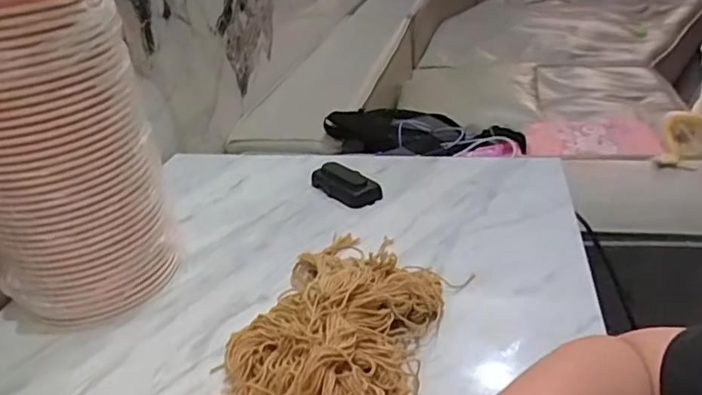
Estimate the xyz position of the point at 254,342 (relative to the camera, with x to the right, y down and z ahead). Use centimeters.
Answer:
(-8.1, 12.1, 46.1)

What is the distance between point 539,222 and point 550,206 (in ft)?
0.12

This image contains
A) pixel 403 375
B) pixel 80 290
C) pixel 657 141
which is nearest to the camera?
pixel 403 375

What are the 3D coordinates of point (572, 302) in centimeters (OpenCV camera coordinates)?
(20.6, 9.8, 51.6)

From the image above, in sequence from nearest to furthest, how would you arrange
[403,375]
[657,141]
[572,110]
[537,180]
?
1. [403,375]
2. [537,180]
3. [657,141]
4. [572,110]

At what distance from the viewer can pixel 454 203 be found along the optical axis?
0.69 m

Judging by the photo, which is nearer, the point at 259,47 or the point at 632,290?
the point at 632,290

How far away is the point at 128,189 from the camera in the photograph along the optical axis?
52.1cm

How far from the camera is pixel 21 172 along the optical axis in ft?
1.55

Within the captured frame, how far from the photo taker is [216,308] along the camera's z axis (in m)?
0.55

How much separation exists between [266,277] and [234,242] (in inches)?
3.81

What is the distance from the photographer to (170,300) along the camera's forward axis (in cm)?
56.4

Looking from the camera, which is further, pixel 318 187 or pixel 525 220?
pixel 318 187

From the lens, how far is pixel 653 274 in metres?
0.72

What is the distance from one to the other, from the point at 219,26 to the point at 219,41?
0.096 ft

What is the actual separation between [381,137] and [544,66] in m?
1.13

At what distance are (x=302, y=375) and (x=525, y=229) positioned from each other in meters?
0.34

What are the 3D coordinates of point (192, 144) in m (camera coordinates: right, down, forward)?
(-0.286, -0.095, 0.983)

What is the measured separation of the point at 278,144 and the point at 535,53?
1.27m

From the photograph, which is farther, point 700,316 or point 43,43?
point 700,316

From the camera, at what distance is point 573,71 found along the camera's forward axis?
1907 millimetres

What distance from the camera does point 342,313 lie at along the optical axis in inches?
17.23

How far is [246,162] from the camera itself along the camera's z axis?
837mm
